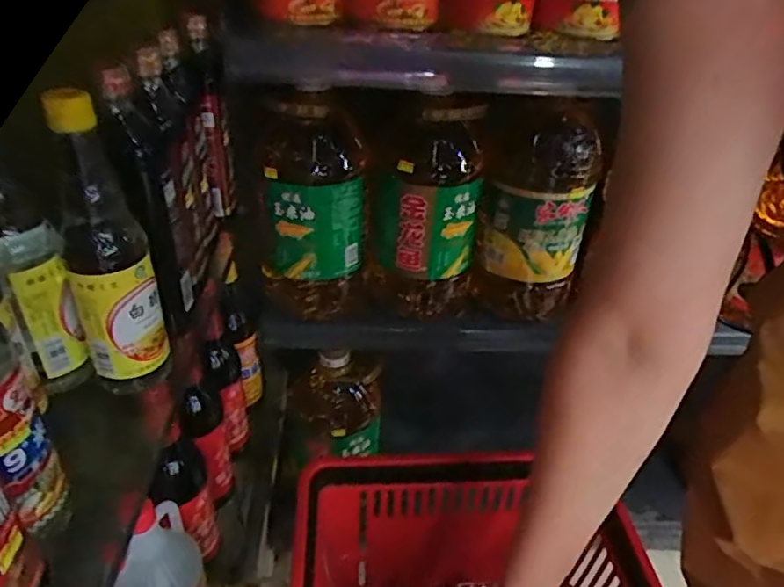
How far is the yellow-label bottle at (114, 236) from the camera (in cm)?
43.4
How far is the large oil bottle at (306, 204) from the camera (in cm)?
81.0
